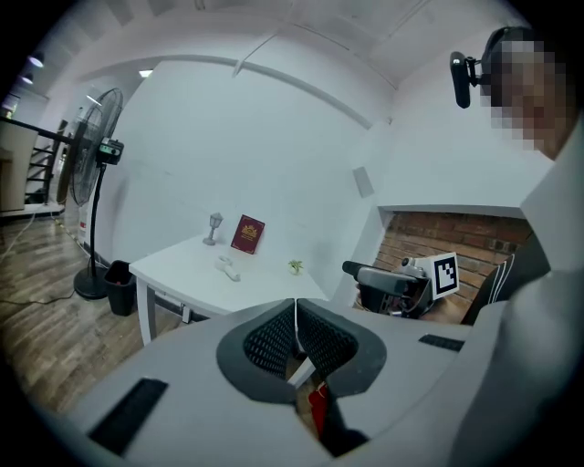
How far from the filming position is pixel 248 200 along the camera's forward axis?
0.869 metres

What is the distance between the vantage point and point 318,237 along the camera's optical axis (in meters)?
0.997

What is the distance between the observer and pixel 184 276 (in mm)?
372

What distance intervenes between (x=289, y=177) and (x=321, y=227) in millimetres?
422

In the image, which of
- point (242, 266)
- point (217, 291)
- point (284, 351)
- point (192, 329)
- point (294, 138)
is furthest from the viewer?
point (294, 138)

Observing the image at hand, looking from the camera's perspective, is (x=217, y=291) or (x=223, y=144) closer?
(x=217, y=291)

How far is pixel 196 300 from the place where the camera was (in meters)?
0.317

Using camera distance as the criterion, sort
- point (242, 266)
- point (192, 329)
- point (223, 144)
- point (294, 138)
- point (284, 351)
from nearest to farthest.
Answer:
1. point (192, 329)
2. point (284, 351)
3. point (242, 266)
4. point (223, 144)
5. point (294, 138)

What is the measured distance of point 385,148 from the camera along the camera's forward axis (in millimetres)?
877

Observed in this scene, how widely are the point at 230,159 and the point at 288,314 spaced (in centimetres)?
99.9

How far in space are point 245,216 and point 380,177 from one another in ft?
3.294

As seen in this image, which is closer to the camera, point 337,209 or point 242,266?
point 242,266

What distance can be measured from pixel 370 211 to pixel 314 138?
2.215 ft

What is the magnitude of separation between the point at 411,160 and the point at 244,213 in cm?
119.0

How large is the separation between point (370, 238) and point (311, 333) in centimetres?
101.0

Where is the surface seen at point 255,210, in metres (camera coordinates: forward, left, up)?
(0.885, 0.253, 0.150)

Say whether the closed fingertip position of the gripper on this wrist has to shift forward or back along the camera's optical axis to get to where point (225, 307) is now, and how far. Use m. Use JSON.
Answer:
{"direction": "forward", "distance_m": 0.232}

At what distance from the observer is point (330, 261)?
103.8 cm

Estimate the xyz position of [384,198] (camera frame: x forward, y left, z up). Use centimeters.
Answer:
(85.9, -64.6, 24.5)

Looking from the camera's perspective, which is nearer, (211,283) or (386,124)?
(211,283)

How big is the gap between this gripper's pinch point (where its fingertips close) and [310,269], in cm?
93.7

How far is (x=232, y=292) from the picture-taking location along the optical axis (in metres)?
0.424

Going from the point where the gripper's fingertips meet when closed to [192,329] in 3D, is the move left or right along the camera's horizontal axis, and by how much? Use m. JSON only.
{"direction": "left", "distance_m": 0.060}

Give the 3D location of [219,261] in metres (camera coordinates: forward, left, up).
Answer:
(0.518, 0.302, -0.117)

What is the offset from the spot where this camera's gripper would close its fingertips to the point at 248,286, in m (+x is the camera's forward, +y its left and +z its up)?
(0.394, 0.182, -0.158)

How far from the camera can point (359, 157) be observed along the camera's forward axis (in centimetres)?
93.3

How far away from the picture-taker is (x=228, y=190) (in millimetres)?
835
